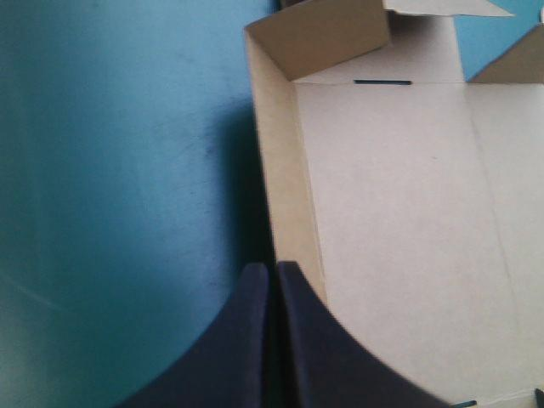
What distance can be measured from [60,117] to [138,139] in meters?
0.056

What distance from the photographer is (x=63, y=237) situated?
0.961ft

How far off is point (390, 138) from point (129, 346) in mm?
271

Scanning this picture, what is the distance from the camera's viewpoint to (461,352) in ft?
1.160

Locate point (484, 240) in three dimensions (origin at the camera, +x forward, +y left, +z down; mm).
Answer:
(383, -195, 52)

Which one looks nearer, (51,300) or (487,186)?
(51,300)

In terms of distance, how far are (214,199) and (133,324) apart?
0.105 m

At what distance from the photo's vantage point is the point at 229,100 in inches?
13.71

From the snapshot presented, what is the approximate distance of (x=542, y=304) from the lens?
385 millimetres

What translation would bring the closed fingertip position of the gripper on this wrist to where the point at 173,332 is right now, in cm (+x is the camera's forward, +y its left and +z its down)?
(17.8, 6.8, 7.4)

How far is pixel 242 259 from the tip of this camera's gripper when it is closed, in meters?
0.205

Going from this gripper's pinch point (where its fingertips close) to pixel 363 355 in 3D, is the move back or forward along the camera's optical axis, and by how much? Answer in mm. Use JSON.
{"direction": "back", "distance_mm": 47}

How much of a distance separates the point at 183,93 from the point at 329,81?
0.130 meters

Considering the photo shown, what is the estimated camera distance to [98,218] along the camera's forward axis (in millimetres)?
301

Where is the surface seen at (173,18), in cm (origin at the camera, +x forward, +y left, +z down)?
(35.1, 7.9, -13.7)

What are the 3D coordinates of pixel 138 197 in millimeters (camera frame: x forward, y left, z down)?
(312, 96, 11)

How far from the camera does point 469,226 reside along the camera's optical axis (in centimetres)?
38.3

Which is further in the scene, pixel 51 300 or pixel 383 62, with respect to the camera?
pixel 383 62

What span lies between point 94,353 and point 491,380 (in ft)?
1.034

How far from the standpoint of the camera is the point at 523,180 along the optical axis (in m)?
0.409

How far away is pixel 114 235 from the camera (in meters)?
0.302

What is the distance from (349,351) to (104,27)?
1.093ft

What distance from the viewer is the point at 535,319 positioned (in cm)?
37.9

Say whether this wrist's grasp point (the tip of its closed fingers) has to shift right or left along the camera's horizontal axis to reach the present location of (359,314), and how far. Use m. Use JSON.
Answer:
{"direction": "right", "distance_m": 0.071}
